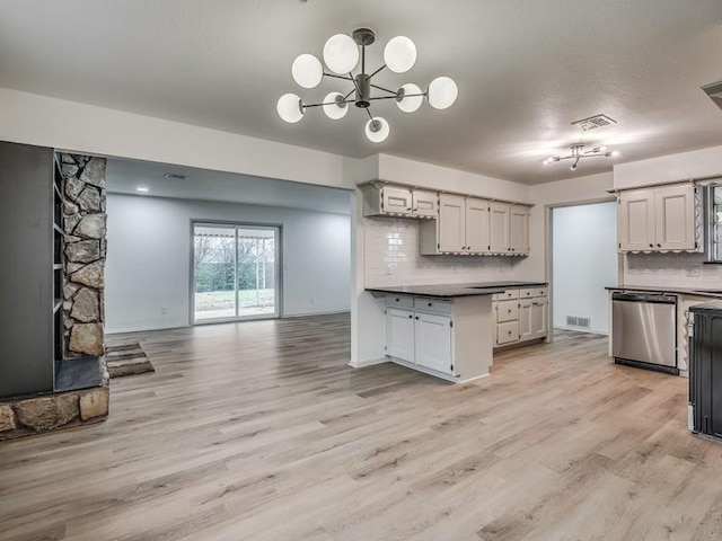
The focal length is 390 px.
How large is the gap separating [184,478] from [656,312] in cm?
480

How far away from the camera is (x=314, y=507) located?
193cm

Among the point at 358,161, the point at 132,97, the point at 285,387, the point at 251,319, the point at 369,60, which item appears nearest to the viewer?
the point at 369,60

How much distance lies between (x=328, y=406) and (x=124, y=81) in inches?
114

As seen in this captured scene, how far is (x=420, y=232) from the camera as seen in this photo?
205 inches

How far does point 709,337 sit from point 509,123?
222cm

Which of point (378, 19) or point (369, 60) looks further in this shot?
point (369, 60)

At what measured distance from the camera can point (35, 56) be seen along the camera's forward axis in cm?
237

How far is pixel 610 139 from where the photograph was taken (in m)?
3.89

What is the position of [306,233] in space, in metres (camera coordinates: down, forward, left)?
(-0.86, 9.10, 1.28)

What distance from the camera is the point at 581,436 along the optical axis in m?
2.69

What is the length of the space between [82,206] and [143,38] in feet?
7.16

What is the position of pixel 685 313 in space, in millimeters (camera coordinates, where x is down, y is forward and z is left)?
(458, 4094, -3422)

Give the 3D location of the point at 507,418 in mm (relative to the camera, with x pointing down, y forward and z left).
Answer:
(1145, 2994, -1128)

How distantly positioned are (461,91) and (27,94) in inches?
127

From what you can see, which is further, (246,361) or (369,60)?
(246,361)

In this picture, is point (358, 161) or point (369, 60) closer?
point (369, 60)

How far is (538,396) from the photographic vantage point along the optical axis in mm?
3498

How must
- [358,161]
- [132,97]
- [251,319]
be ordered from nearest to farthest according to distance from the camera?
[132,97], [358,161], [251,319]

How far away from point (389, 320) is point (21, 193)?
141 inches

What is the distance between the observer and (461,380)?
12.9 feet

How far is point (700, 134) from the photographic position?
12.4 ft

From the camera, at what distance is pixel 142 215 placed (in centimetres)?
716
